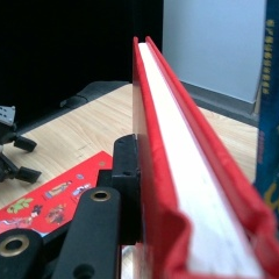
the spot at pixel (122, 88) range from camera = 72.2 centimeters
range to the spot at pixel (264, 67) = 16.9 centimeters
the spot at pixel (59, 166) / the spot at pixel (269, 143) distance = 37.4 centimeters
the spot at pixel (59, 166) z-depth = 47.0 centimeters
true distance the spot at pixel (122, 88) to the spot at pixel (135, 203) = 65.3 centimeters
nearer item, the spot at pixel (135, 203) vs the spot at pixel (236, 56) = the spot at pixel (135, 203)
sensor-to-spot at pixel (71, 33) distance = 154.5 centimeters
